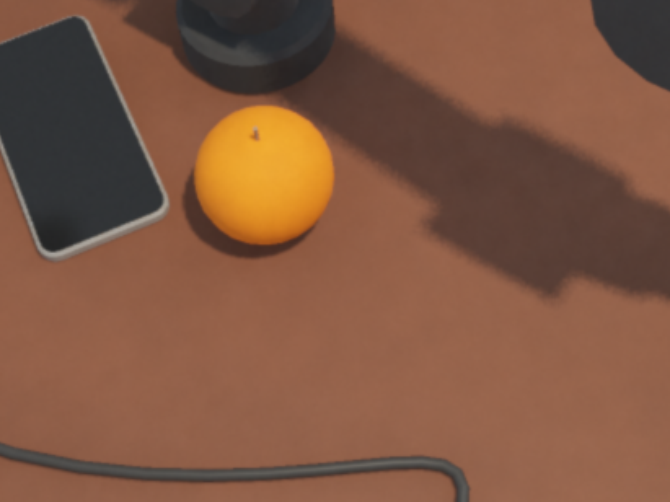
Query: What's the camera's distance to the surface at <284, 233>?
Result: Around 73.6 cm.
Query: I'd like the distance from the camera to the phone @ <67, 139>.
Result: It's about 80.4 cm away.
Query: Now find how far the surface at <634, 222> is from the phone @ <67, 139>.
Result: Best guess: 32.5 cm.
